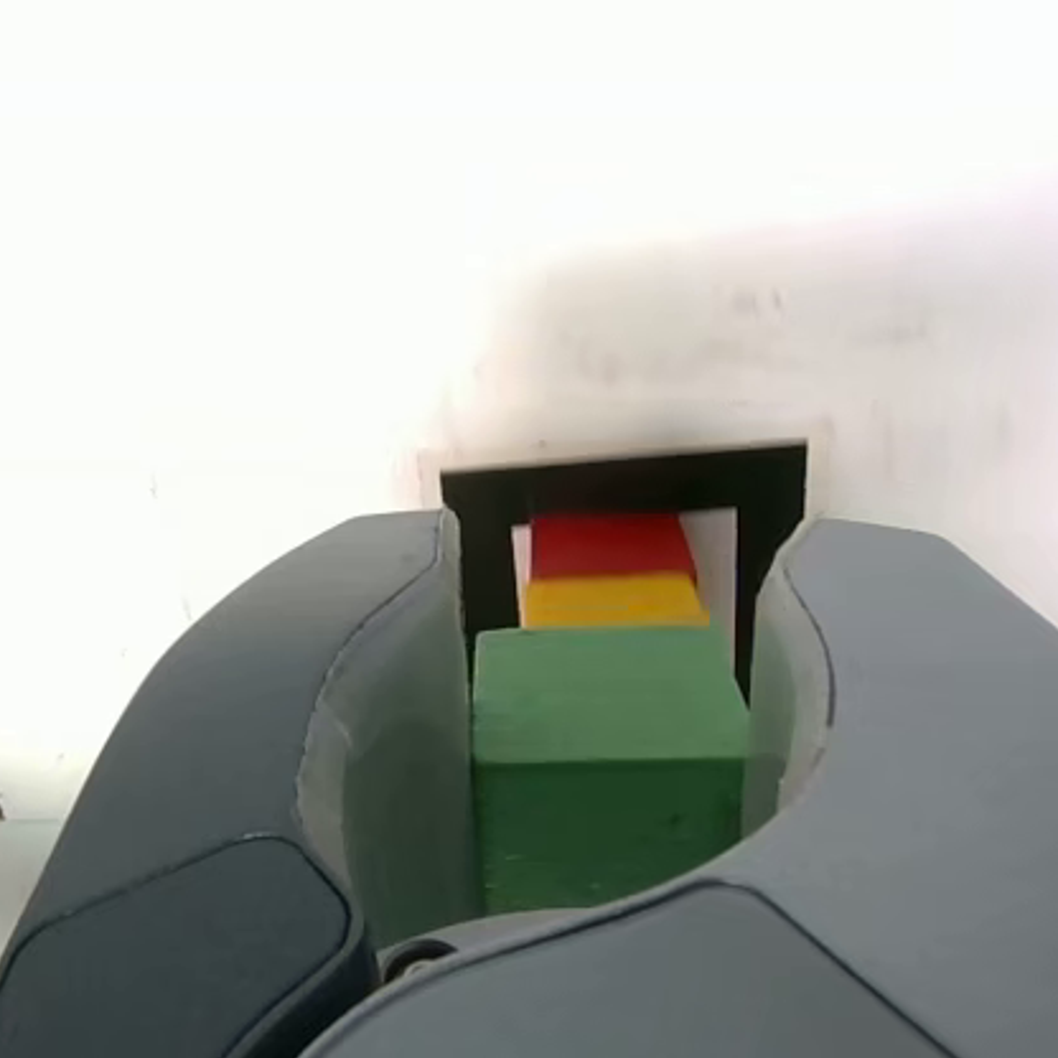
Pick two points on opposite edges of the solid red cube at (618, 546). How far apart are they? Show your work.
Actual size ≈ 3.9 cm
Endpoints: (532, 546), (687, 546)
Apparent size = 687 − 532 = 155 px
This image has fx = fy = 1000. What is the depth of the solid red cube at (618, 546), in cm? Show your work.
Distance = focal length × actual size ÷ apparent size = 1000 × 3.9 ÷ 155 = 25.2 cm
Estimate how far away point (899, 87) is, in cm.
22.1
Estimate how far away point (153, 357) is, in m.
0.258
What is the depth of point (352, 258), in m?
0.245
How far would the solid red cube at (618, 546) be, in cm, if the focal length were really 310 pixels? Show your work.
Distance = focal length × actual size ÷ apparent size = 310 × 3.9 ÷ 155 = 7.8 cm
